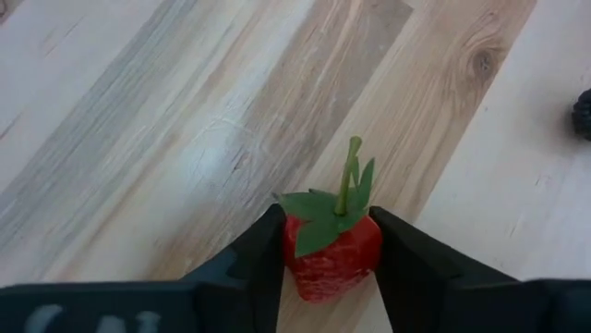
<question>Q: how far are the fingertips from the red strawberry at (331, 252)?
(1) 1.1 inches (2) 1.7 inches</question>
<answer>(1)</answer>
